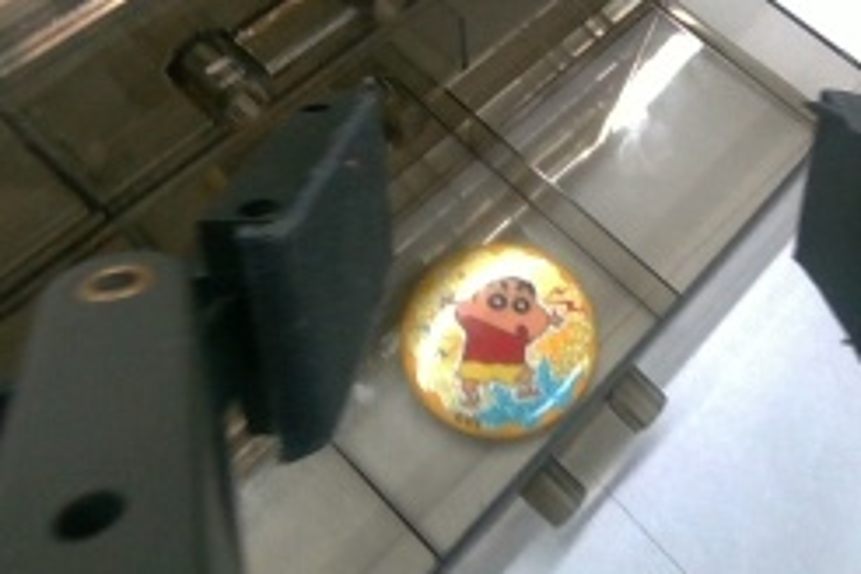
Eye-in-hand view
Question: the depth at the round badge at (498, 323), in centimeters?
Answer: 17.3

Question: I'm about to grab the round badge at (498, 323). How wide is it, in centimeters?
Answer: 4.3

